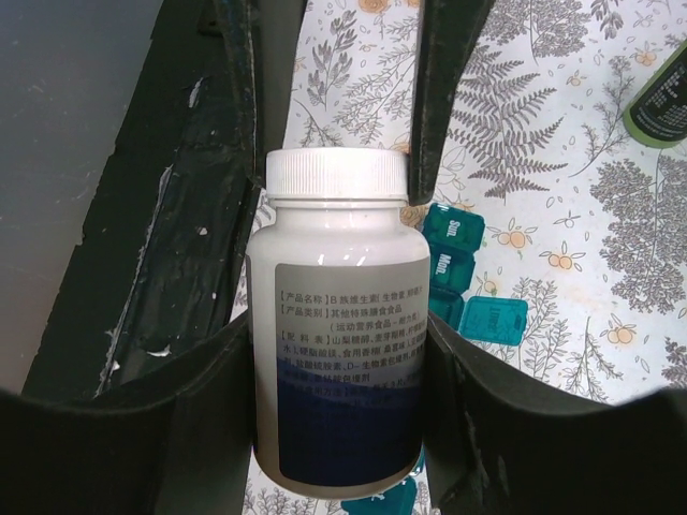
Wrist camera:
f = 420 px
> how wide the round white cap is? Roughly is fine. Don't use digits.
Eleven millimetres.
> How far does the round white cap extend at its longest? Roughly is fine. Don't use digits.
Thirty-four millimetres.
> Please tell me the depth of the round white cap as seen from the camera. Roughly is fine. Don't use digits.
Ninety-four millimetres.
